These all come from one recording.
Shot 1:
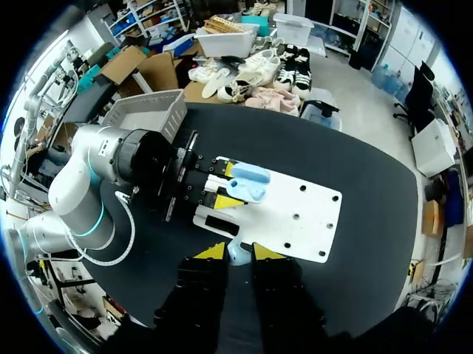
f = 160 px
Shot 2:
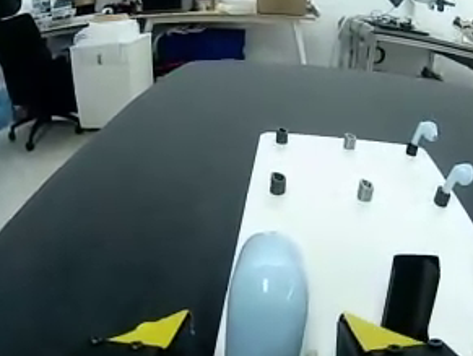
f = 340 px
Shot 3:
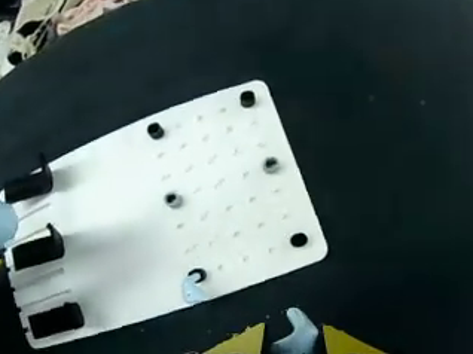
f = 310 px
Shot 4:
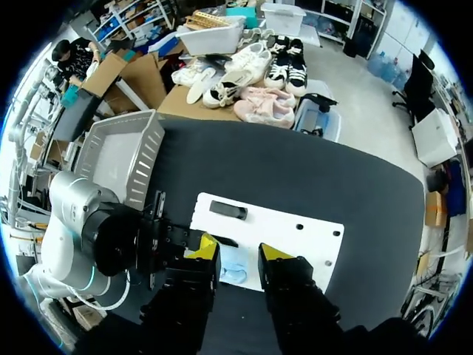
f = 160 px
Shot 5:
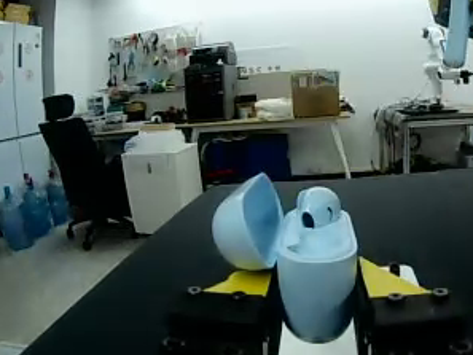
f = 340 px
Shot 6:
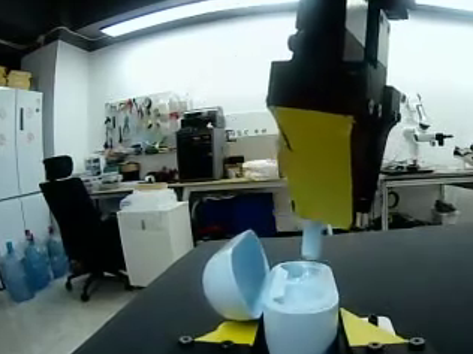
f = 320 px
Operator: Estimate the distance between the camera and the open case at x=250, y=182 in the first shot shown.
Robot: roughly 18.9 cm
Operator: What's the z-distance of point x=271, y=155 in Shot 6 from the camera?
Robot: roughly 305.4 cm
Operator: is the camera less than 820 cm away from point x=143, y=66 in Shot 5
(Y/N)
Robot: Y
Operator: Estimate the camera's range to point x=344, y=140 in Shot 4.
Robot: roughly 105.8 cm
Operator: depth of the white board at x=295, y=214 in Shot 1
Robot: roughly 29.4 cm
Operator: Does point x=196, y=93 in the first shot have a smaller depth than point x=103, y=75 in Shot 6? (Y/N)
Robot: Y
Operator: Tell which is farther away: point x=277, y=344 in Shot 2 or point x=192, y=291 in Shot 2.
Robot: point x=192, y=291 in Shot 2
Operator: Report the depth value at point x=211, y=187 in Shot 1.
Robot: roughly 33.0 cm
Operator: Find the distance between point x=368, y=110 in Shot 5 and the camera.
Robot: roughly 282.4 cm
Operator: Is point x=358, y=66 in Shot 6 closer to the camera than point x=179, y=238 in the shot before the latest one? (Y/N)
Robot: Y
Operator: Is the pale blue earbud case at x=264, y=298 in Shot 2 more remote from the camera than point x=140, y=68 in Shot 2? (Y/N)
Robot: N
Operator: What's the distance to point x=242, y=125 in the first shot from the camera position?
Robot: roughly 37.9 cm
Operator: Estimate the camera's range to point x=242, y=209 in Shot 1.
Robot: roughly 31.1 cm
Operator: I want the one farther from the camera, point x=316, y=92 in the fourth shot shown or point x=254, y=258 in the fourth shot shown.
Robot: point x=316, y=92 in the fourth shot shown
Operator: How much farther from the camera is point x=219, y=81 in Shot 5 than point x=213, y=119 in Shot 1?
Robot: 229.8 cm
